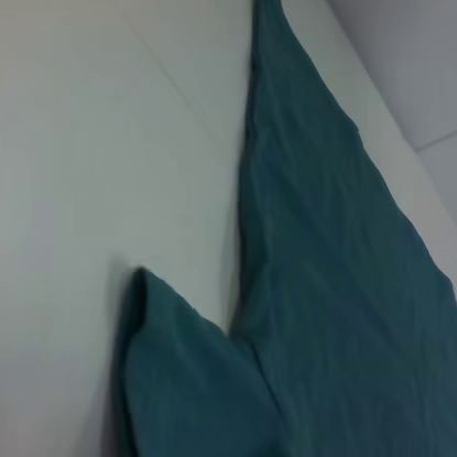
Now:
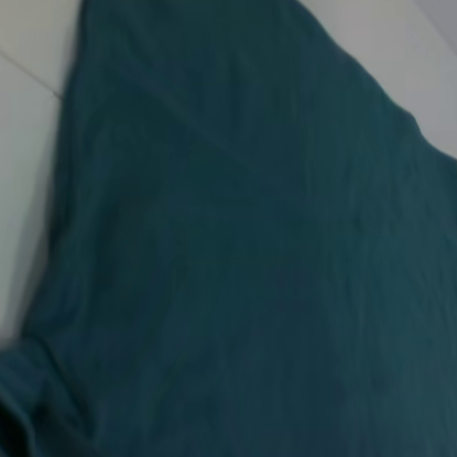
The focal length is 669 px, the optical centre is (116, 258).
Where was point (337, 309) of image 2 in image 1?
[419, 418]
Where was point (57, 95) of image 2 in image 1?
[236, 166]
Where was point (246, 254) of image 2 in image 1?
[357, 342]
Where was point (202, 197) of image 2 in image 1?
[326, 282]
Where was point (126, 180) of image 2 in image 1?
[281, 246]
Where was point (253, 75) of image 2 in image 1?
[349, 205]
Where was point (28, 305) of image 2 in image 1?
[228, 313]
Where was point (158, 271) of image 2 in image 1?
[305, 326]
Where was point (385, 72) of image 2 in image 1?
[428, 242]
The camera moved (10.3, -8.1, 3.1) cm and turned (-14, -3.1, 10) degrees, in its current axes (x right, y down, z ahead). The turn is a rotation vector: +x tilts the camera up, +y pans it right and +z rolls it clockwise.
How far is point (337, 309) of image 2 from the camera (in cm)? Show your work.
Same point in image 1: (419, 418)
Lens distortion: small
With the camera's turn undone = (419, 418) rotated by (14, 3.1, -10) degrees = (467, 196)
Parallax in x = 467 - 337 = 130 px
Pixels from centre = 467 - 116 = 351 px
Depth = (focal length * move right - pixels from centre * move ahead) / parallax = (669 * 10.3 - 351 * 3.1) / 130 = (6890.7 - 1088.1) / 130 = 5802.6 / 130 = 44.6 cm
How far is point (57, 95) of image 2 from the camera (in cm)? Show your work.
Same point in image 1: (236, 166)
Lens distortion: small
With the camera's turn undone = (236, 166) rotated by (14, 3.1, -10) degrees = (249, -36)
Parallax in x = 249 - 57 = 192 px
Pixels from centre = 249 - 116 = 133 px
Depth = (focal length * move right - pixels from centre * move ahead) / parallax = (669 * 10.3 - 133 * 3.1) / 192 = (6890.7 - 412.3) / 192 = 6478.4 / 192 = 33.7 cm
